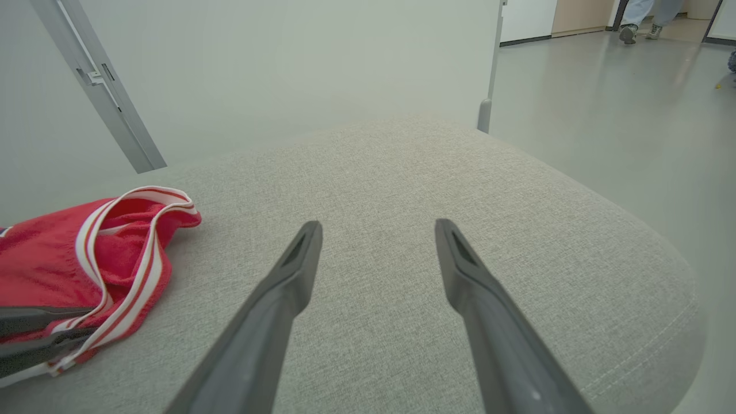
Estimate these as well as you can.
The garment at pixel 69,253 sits 20.6 cm from the camera.
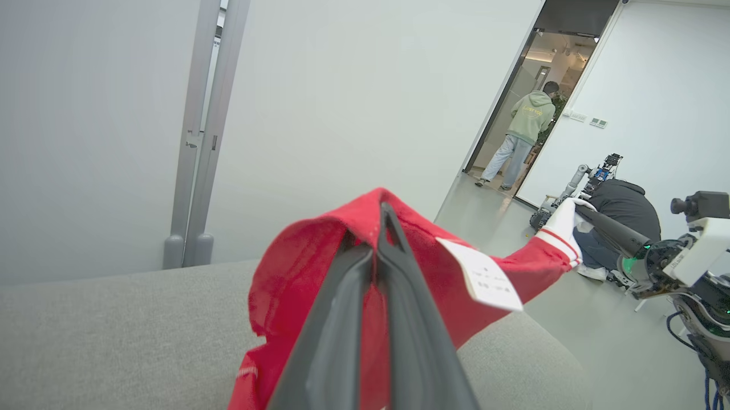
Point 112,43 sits 44.6 cm from the camera.
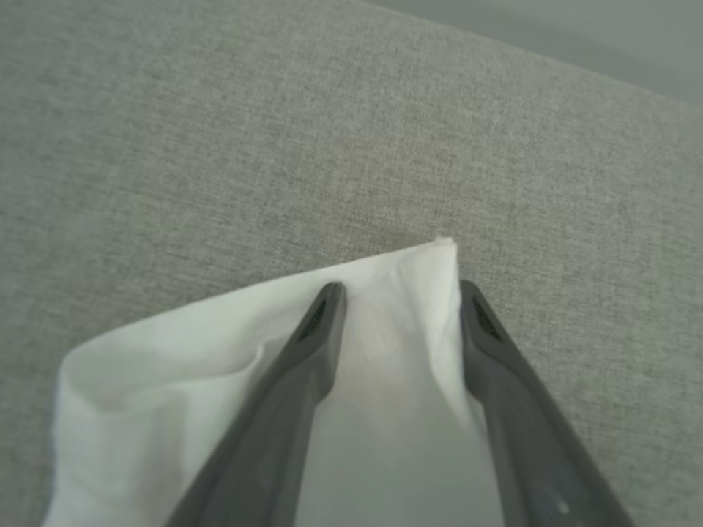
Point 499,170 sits 11.1 cm from the camera.
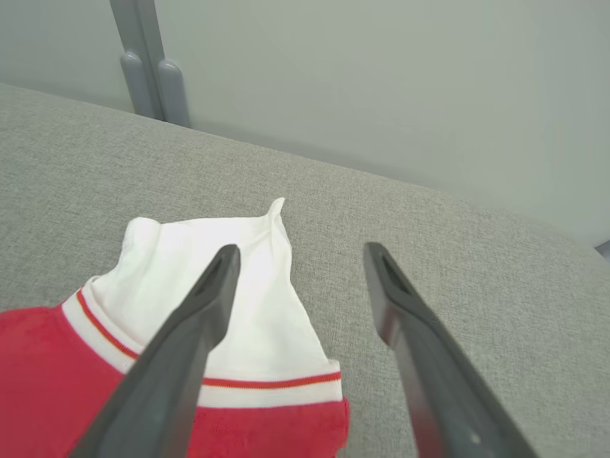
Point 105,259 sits 19.3 cm from the camera.
